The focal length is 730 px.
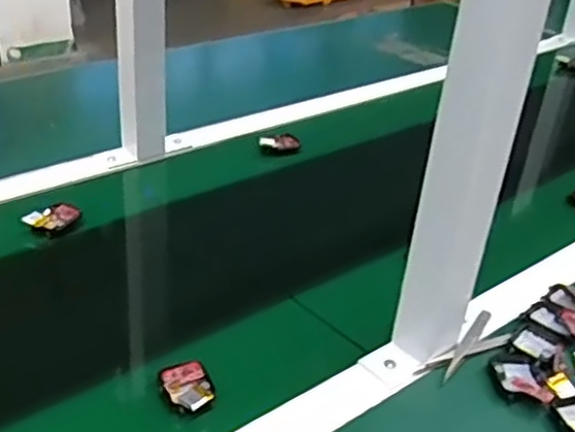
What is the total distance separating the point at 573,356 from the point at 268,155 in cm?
43.8

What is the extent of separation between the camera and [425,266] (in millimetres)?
557

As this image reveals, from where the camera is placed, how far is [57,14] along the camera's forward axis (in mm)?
2666

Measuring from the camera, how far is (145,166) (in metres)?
0.846

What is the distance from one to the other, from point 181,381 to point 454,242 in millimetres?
226

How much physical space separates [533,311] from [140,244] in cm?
48.2

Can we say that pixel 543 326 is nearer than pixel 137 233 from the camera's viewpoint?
Yes

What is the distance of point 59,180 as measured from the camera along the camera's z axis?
0.818m

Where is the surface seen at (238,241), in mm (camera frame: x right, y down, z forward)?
(-59, 31, 872)

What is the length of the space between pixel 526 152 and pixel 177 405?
111.2 centimetres

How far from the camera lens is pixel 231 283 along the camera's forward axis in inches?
35.20

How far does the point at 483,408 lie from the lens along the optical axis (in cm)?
54.8

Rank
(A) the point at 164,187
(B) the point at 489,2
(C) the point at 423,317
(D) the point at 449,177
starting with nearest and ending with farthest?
(B) the point at 489,2
(D) the point at 449,177
(C) the point at 423,317
(A) the point at 164,187

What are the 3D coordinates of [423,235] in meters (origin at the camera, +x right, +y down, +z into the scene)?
(0.101, 0.015, 0.549)

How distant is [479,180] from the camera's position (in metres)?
0.509

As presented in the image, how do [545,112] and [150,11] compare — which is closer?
[150,11]

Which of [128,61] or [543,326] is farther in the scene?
[128,61]

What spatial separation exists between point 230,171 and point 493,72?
0.461 m

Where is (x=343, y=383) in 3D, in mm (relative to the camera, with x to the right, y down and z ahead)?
(43, 130, 566)

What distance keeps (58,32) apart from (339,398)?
2453 mm

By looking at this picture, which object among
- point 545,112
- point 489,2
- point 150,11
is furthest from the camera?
point 545,112

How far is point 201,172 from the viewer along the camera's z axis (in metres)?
0.869

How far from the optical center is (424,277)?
1.839 ft
